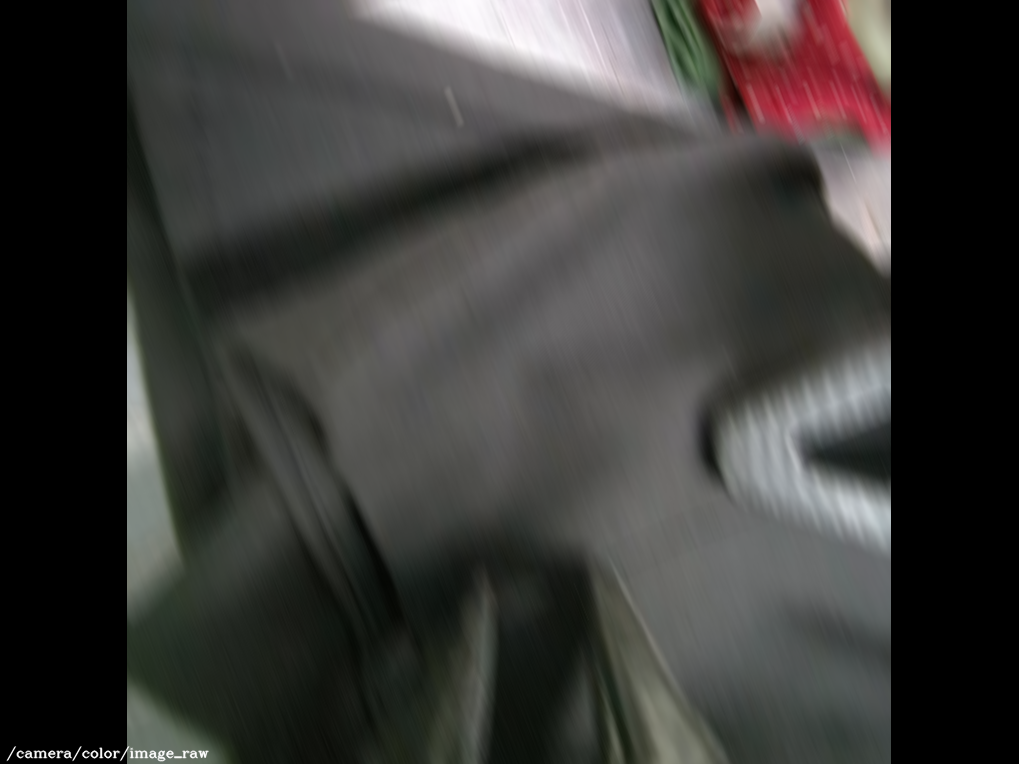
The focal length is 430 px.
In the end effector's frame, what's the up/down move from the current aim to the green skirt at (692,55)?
up by 4.6 inches
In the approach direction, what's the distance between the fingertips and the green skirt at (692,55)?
6.4 inches
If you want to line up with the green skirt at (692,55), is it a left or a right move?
right
